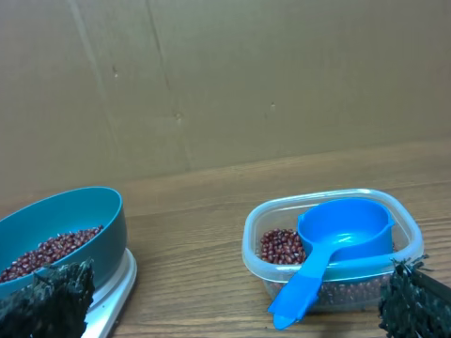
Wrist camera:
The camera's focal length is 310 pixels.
(1) Are my finger tips less than 0.18 meters off from the round glossy blue bowl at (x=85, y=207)? Yes or no?
Solution: no
(2) From the wrist camera view, how far is the small blue scoop from the fingertips? (Unit: metres) Answer in a sentence.
Solution: I'd put it at 0.267 meters.
